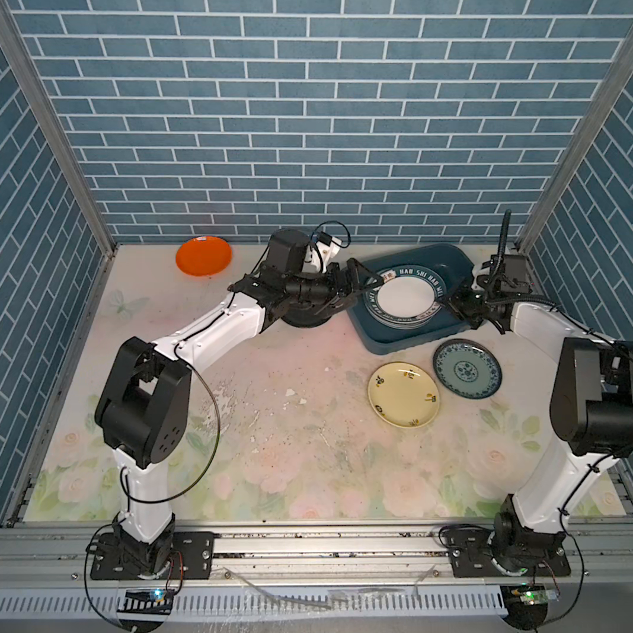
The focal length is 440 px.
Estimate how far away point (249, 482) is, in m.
0.835
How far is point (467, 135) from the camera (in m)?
1.024
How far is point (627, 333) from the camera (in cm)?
88.6
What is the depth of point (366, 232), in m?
1.255
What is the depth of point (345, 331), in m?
1.059
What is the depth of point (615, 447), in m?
0.521
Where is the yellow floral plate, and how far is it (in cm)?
(400, 395), 95.4 cm
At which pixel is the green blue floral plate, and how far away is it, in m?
(470, 369), 0.990 m
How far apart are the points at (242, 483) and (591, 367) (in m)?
0.623
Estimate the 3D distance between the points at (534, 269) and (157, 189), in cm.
107.3
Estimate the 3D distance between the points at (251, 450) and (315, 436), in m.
0.132
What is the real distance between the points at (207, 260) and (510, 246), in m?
0.870
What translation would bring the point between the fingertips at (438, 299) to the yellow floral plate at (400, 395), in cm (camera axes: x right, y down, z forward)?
-9.8, 20.7, -4.7
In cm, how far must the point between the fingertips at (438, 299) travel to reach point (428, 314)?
5.2
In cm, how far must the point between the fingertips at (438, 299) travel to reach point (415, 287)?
9.9
